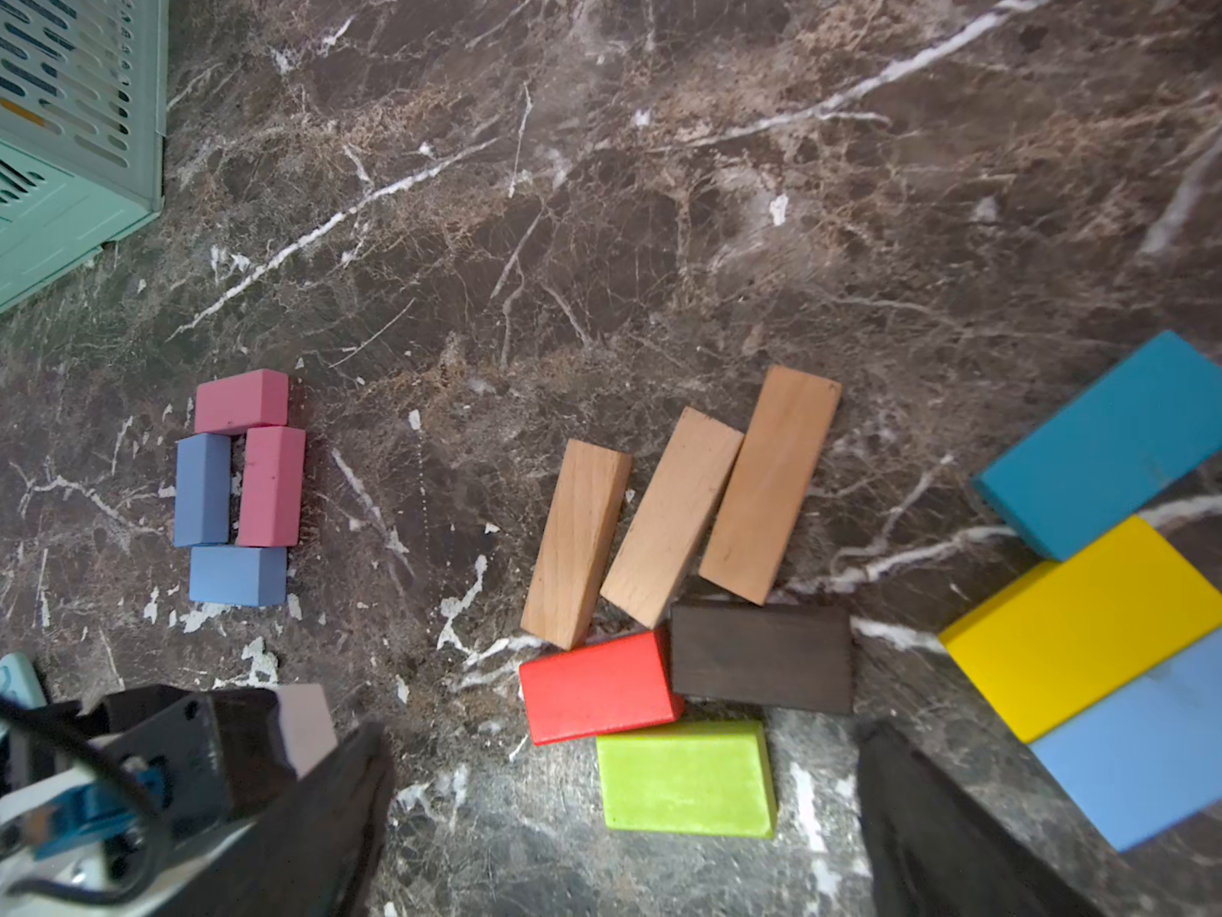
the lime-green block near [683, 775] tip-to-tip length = 6.1 centimeters
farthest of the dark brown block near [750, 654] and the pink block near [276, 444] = The pink block
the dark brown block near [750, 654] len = 5.9 centimeters
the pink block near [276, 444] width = 3.0 centimeters
